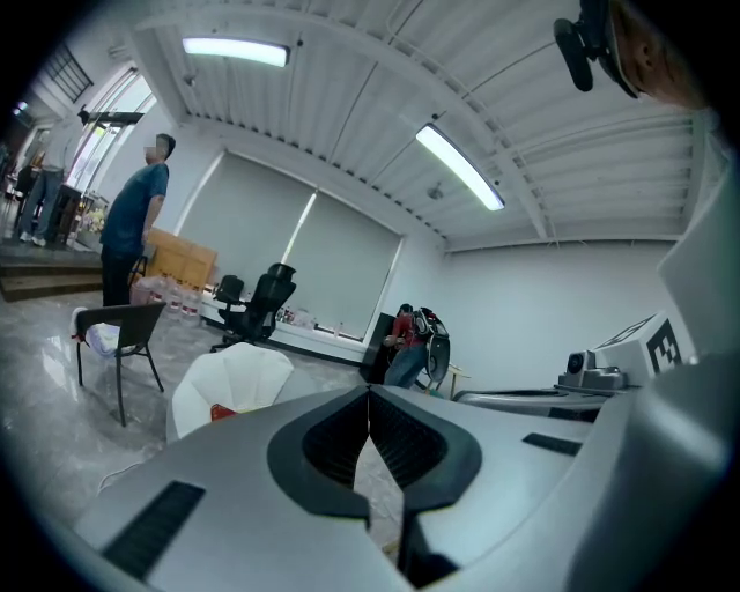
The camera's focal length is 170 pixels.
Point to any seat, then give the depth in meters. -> (237, 374), 0.82 metres
